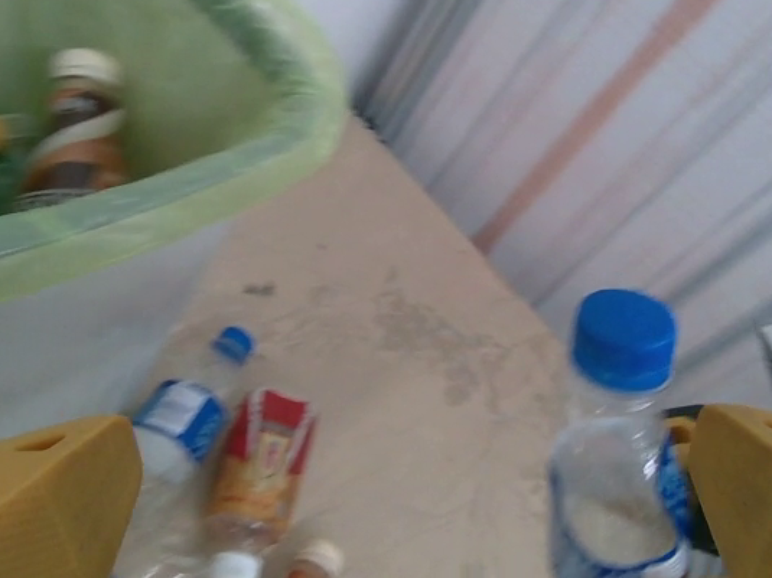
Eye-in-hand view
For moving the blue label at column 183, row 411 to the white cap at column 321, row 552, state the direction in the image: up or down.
down
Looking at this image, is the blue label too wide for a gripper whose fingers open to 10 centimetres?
no
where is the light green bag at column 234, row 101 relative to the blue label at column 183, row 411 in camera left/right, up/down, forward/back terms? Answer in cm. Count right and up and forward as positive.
[+6.3, +18.6, -9.6]
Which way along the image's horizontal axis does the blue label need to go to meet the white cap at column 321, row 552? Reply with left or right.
right
